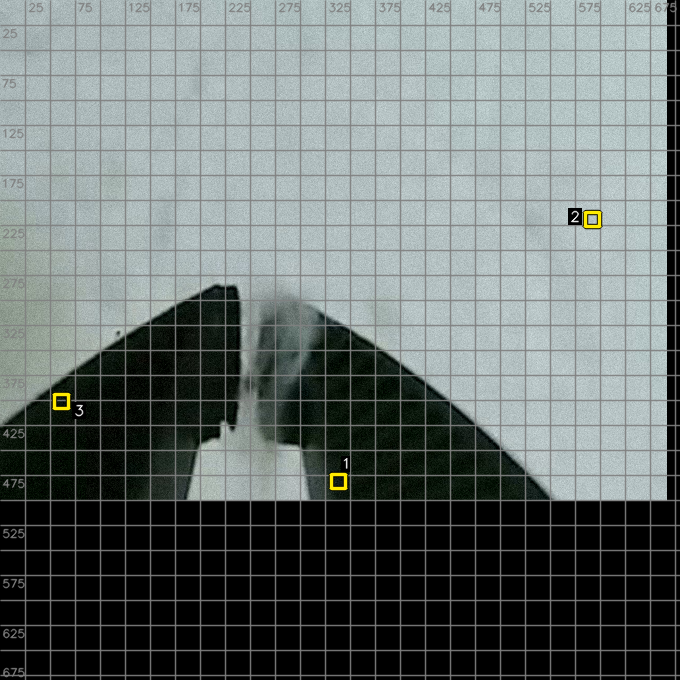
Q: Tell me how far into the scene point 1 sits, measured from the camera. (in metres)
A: Maybe 0.103 m.
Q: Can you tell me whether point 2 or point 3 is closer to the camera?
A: Point 3 is nearer the lens.
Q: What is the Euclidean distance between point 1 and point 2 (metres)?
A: ~0.160 m
